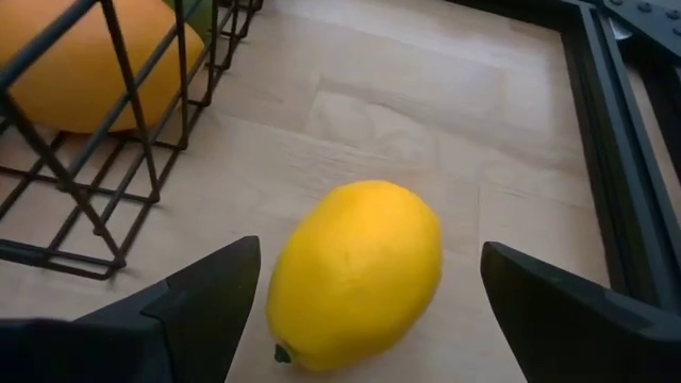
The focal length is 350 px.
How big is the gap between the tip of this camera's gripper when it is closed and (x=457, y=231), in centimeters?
6.4

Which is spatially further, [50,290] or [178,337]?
[50,290]

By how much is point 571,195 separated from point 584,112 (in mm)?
60

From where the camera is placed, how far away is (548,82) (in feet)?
0.725

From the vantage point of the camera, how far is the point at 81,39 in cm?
11.6

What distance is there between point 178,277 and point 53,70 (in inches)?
3.88

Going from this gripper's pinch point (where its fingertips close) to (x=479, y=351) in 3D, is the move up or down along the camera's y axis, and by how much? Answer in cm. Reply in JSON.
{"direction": "down", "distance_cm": 4.2}

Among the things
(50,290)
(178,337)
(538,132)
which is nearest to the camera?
(178,337)

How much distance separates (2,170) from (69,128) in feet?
0.116

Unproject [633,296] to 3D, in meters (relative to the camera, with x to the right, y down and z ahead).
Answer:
(0.123, 0.043, 0.145)

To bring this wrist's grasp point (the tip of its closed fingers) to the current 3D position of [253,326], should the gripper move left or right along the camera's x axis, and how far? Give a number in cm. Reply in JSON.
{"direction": "left", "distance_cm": 4.3}

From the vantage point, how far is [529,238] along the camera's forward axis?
160 mm

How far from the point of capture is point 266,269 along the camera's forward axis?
138 mm

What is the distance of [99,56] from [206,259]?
88 mm

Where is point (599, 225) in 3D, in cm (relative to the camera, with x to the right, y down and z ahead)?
(12.7, 1.5, 16.9)

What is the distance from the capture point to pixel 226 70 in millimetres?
190

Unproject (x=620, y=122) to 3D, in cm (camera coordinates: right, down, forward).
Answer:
(14.7, -3.8, 18.1)

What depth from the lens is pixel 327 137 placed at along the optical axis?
0.576ft

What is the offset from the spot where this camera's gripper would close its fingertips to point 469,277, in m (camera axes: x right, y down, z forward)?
(0.044, 0.017, 0.038)

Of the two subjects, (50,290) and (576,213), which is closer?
(50,290)

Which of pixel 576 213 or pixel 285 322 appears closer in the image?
pixel 285 322

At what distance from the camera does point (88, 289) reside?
0.126 m

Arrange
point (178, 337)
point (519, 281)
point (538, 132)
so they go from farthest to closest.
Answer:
point (538, 132)
point (519, 281)
point (178, 337)

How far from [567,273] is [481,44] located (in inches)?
7.82

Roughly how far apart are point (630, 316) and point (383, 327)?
54 millimetres

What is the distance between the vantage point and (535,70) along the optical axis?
0.741 ft

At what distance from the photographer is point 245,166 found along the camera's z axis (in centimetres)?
16.1
